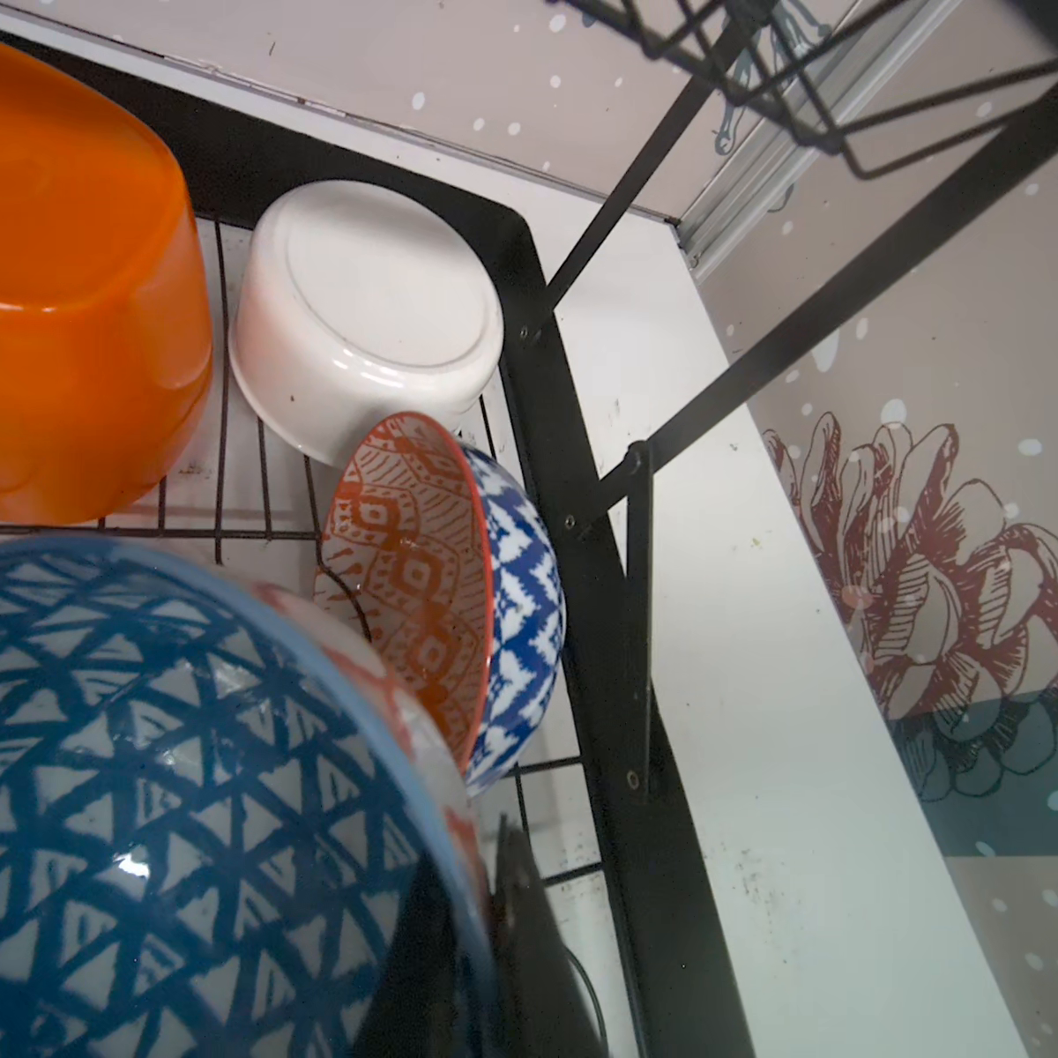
Measured across, the white bowl near x=370, y=314 comes to 9.6 cm.
